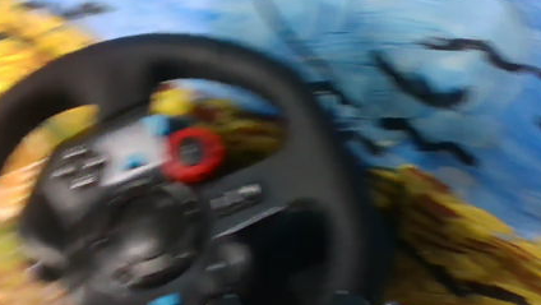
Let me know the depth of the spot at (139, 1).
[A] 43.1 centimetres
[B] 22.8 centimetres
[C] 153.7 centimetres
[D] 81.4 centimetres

A

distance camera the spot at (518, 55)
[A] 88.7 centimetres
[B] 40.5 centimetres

B

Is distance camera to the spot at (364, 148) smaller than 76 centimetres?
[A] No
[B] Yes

B

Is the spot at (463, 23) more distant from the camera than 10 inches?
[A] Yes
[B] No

A

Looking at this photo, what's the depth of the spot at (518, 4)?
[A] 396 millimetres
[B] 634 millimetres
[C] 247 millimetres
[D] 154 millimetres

A

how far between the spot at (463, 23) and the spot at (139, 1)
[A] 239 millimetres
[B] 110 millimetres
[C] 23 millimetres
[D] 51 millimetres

A

